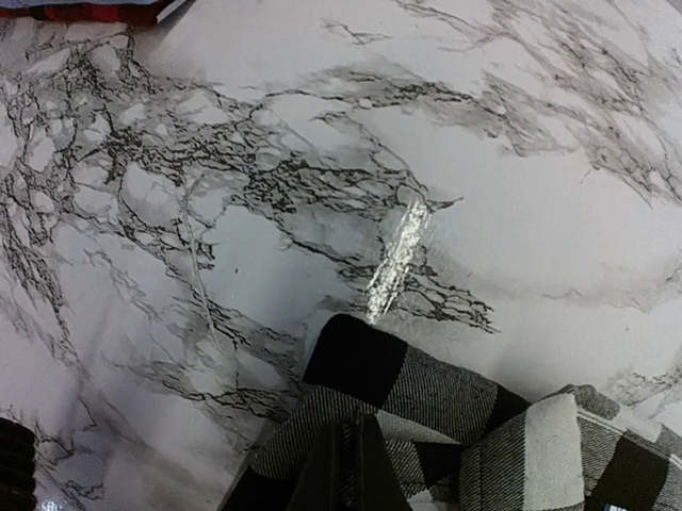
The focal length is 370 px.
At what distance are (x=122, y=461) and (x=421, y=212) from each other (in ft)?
0.605

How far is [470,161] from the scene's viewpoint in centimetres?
15.2

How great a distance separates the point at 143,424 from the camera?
142mm

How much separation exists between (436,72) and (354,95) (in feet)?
0.141

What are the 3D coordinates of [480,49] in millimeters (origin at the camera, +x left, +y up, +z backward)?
(-77, 106, -161)

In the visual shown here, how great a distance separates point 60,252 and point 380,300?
162 mm

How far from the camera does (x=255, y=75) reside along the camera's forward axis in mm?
162

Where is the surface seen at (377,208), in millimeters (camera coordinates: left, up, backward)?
(-19, 19, -151)

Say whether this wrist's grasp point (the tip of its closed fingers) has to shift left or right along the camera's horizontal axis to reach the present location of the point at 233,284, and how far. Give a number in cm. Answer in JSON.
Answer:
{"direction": "left", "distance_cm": 4.2}

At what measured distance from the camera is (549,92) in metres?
0.156

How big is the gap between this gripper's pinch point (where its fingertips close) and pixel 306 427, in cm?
2.2

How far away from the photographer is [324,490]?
62 mm

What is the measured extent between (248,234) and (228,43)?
0.345 feet

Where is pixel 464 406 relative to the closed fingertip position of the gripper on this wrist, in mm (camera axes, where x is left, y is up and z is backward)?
(-48, -6, -30)

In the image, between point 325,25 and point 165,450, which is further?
point 325,25

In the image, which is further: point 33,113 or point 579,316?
point 33,113

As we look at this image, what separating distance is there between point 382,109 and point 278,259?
82 millimetres

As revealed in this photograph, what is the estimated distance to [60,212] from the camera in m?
0.158

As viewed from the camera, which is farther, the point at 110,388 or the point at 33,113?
the point at 33,113

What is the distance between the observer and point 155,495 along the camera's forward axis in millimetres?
137

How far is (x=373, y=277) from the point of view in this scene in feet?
0.483

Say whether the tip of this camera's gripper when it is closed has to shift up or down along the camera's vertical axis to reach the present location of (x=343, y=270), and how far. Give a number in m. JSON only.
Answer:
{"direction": "up", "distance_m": 0.045}

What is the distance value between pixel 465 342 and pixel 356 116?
0.356ft

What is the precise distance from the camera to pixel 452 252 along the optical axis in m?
0.147

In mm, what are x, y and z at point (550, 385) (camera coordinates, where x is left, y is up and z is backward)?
(-98, -60, -138)
